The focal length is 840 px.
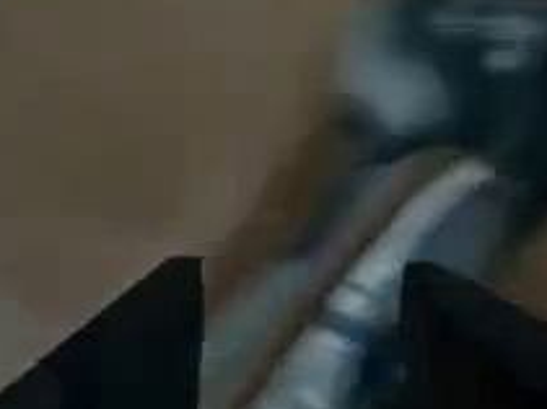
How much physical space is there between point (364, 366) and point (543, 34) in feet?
0.19

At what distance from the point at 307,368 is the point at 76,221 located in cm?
4.3

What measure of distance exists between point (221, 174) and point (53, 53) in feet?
0.10

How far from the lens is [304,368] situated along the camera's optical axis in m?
0.14

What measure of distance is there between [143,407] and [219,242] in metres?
0.06

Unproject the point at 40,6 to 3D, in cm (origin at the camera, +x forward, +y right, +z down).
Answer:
(10.7, -3.1, -2.6)

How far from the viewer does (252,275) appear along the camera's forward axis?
12.7 centimetres

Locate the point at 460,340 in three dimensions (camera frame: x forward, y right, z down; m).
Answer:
(0.089, 0.019, 0.014)

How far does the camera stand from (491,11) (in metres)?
0.12

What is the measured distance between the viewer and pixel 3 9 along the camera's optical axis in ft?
0.35

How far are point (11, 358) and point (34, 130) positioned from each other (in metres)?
0.04

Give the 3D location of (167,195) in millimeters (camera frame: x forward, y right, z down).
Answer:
(120, -15, -1)

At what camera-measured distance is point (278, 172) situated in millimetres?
121

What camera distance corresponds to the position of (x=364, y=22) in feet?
0.37

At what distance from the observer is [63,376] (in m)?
0.07

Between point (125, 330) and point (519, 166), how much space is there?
69 millimetres

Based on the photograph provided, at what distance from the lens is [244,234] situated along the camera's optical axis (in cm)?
12.4

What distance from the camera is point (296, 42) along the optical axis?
11.4 centimetres
